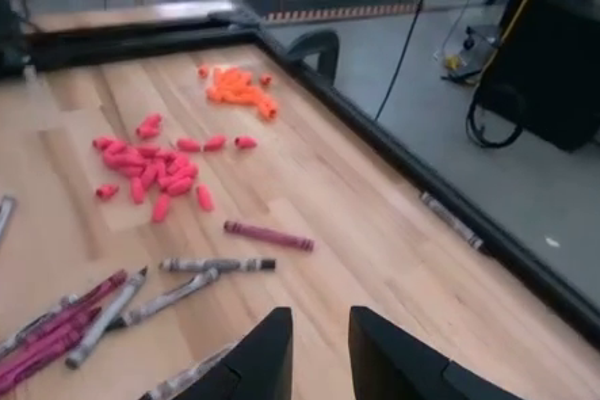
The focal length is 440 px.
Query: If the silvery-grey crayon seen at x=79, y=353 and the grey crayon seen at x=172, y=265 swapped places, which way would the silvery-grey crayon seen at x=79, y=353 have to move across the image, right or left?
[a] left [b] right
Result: b
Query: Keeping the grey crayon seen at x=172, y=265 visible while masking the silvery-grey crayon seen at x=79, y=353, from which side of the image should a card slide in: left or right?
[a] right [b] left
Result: b
